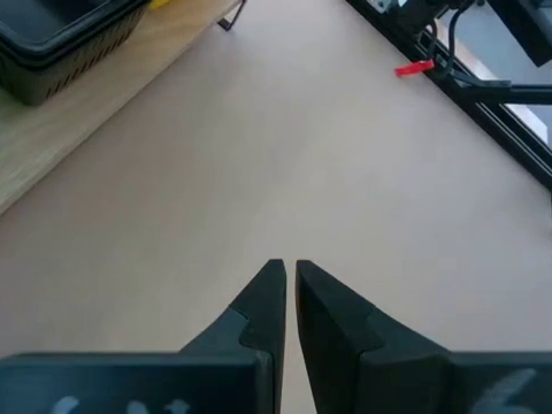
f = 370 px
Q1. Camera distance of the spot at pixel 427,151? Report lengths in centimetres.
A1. 49.8cm.

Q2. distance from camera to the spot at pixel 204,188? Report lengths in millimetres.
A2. Roughly 305mm from the viewpoint.

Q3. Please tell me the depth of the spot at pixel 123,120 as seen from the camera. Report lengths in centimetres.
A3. Estimated at 29.0cm.

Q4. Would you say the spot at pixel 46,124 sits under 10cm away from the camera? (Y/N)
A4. N.

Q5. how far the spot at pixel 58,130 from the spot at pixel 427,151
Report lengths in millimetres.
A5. Around 433mm, point to point.

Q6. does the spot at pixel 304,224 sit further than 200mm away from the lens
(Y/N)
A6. Y.

